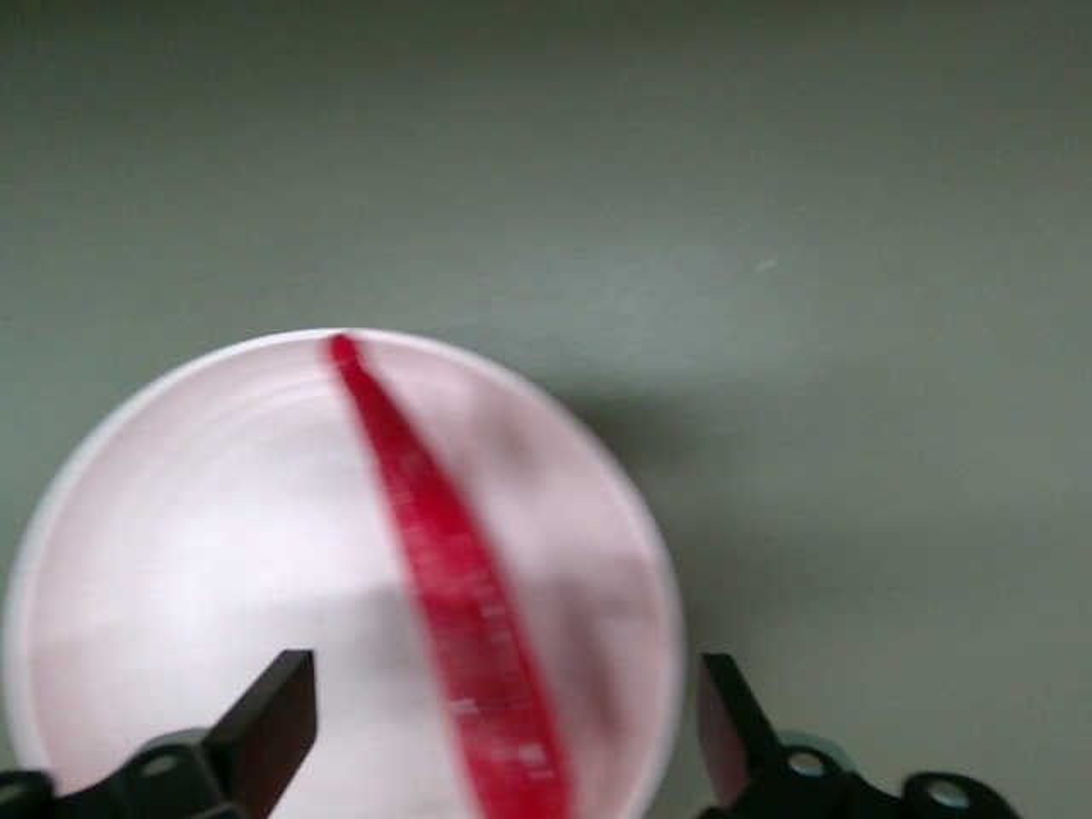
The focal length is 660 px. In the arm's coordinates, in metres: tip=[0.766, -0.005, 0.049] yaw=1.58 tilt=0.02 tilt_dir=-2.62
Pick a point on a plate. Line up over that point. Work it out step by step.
Plate: pixel (210, 536)
Where the gripper would land: (510, 661)
Gap right in the picture ≈ -0.100 m
Gap up in the picture ≈ 0.023 m
Picture right, in the arm's axes = (cos(yaw), sin(yaw)) = (cos(1.58), sin(1.58)) = (-0.009, 1.000)
Picture up, in the arm's axes = (-sin(yaw), cos(yaw)) = (-1.000, -0.009)
Move = gap right × picture right + gap up × picture up = -0.100 × (-0.009, 1.000) + 0.023 × (-1.000, -0.009) = (-0.022, -0.100) m
Target = tip + move = (0.766, -0.005) + (-0.022, -0.100) = (0.744, -0.105) m
Length of the move = √((-0.022)² + (-0.100)²) = 0.102 m
Already lined up (within 0.02 m)? 0.102 ≥ 0.02, so no
